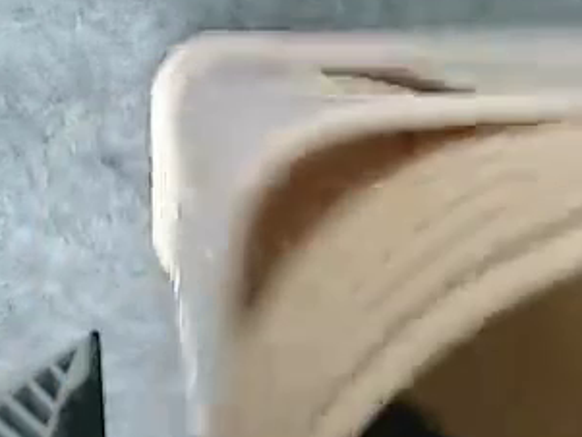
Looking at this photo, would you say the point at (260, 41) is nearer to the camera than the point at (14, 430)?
No.

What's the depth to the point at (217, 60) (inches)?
In camera coordinates, the point at (217, 60) has a depth of 9.0 inches.

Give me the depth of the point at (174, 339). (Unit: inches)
The picture puts the point at (174, 339) at a depth of 9.7 inches.

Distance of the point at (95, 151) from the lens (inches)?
From where the picture was taken, the point at (95, 151) is about 9.1 inches away.

